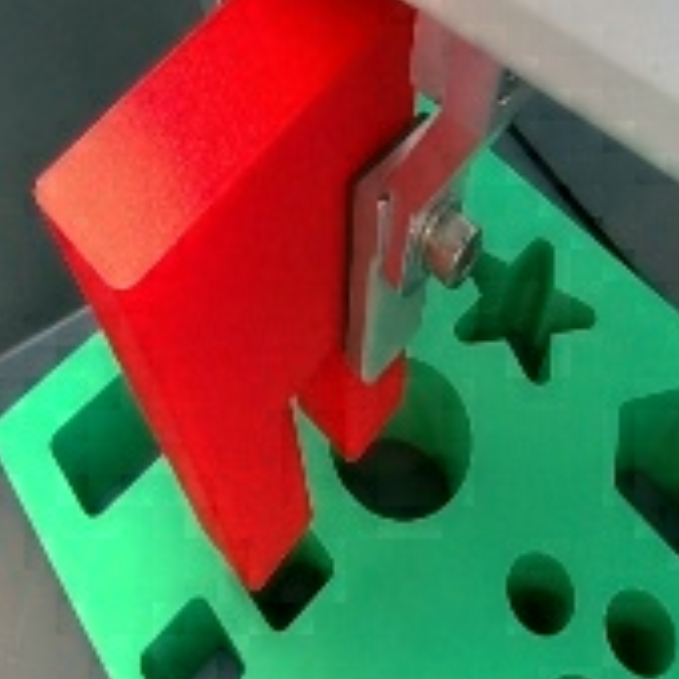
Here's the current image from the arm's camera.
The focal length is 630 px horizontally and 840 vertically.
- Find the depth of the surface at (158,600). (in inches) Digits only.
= 8.0
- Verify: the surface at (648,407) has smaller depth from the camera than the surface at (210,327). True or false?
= false
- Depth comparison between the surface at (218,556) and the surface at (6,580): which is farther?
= surface at (6,580)
